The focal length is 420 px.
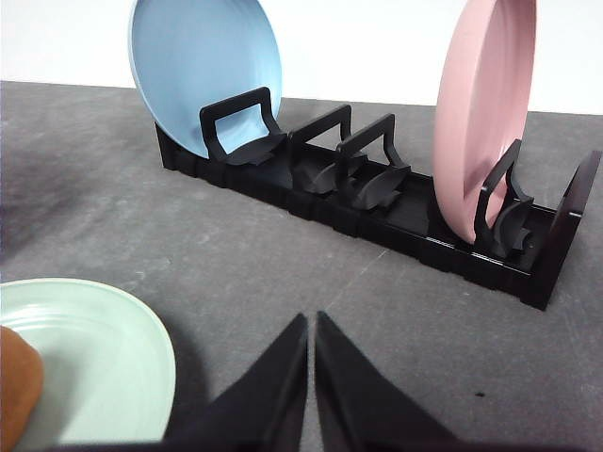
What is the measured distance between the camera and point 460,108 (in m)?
0.242

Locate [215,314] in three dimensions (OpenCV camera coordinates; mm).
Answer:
(-65, 61, 292)

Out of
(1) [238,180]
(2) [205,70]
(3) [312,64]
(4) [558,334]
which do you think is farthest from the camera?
(3) [312,64]

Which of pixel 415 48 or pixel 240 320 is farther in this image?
pixel 415 48

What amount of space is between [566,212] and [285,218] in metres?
0.223

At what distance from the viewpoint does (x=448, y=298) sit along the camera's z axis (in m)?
0.308

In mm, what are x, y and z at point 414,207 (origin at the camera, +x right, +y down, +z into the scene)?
(101, -17, 411)

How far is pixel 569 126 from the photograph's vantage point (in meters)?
0.605

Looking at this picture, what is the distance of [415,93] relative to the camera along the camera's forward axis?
26.65 inches

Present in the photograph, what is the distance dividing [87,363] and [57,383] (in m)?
0.018

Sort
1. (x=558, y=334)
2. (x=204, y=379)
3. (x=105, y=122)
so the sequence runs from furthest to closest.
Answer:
(x=105, y=122)
(x=558, y=334)
(x=204, y=379)

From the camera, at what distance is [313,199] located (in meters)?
0.382

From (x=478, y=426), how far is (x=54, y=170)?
1.560ft

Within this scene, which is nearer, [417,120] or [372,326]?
[372,326]

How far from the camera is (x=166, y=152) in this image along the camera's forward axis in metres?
0.471

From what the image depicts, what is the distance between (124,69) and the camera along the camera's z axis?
29.17 inches

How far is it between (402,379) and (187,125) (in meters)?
0.330

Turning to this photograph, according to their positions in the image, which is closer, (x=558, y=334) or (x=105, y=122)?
(x=558, y=334)

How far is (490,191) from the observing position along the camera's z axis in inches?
11.78

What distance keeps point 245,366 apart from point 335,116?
0.267 meters

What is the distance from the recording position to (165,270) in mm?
331

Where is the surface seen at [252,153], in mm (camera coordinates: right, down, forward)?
(-64, -80, 474)

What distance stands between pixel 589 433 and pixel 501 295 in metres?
0.107
